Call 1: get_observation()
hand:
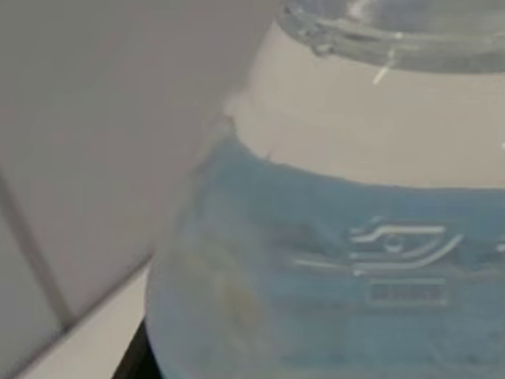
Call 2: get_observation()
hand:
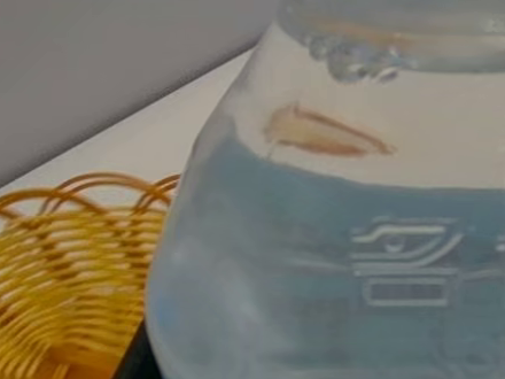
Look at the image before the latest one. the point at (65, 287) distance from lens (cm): 36.3
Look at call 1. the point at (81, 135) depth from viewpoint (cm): 35.7
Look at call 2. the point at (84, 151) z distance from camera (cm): 39.6
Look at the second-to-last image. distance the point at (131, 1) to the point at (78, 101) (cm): 5.4
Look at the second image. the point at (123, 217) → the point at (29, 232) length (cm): 3.5
